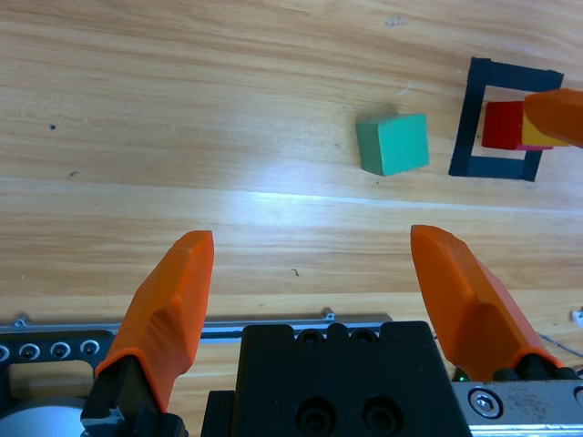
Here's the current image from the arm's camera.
Q1. Any idea how wide the teal-green cube at pixel [393, 146] is, in m? Answer in JSON.
A1. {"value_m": 0.052}

